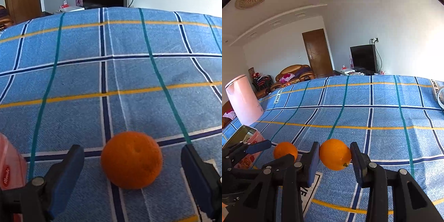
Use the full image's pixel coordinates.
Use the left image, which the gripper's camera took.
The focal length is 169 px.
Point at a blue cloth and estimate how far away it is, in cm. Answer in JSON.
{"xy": [137, 69], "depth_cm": 24.6}
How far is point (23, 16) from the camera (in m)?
3.074
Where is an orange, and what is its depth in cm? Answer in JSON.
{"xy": [132, 159], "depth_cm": 11.2}
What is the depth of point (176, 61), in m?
0.269
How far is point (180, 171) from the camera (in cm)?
13.8
